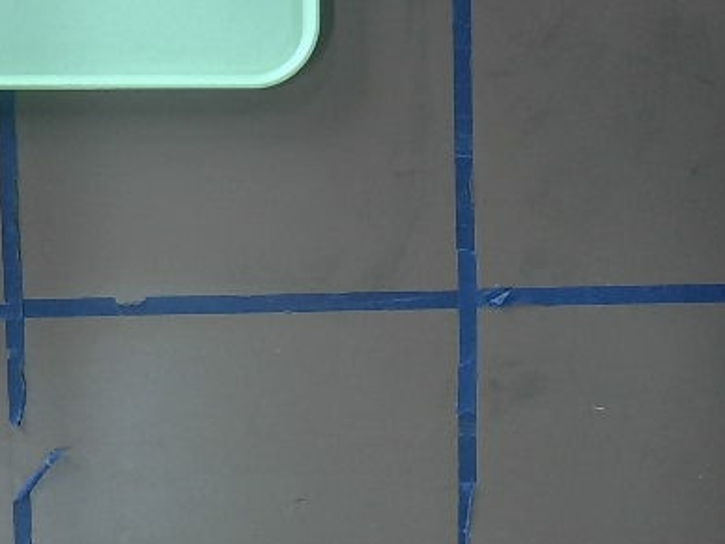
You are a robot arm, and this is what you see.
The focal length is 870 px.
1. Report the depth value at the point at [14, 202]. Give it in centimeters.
approx. 45.9 cm
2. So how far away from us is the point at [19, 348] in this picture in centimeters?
approx. 46.1 cm
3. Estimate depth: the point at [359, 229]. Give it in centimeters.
approx. 46.3 cm
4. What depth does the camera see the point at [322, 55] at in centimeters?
approx. 46.0 cm
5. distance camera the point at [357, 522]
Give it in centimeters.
approx. 46.7 cm
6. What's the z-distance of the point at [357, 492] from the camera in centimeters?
approx. 46.7 cm
